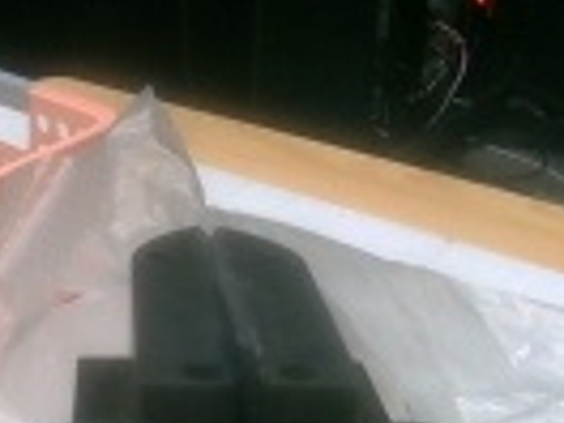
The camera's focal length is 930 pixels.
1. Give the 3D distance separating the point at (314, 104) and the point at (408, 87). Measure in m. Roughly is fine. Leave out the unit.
0.4
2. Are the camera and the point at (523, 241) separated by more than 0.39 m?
yes
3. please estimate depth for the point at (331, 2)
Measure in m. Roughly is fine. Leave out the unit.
1.7
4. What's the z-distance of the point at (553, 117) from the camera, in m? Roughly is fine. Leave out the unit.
2.0
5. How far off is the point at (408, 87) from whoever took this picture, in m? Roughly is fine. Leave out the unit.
2.0
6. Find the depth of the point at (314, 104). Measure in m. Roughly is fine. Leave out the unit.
1.7
